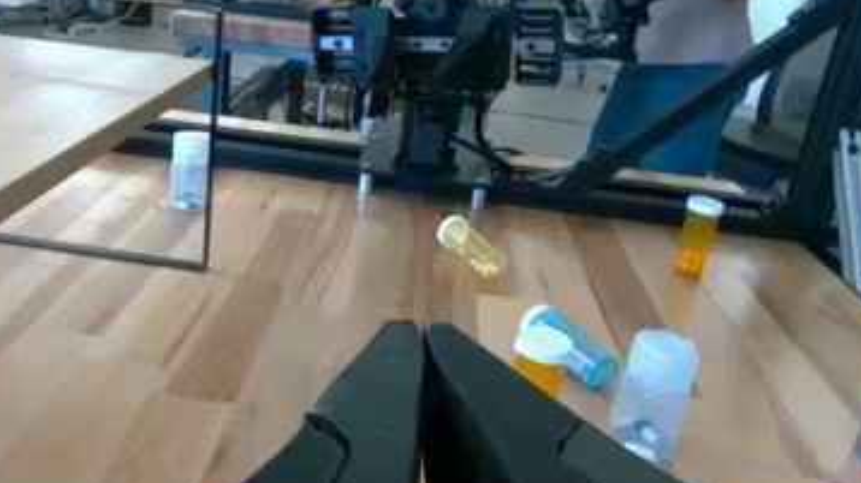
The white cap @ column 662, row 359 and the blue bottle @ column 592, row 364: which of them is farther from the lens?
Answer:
The blue bottle is more distant.
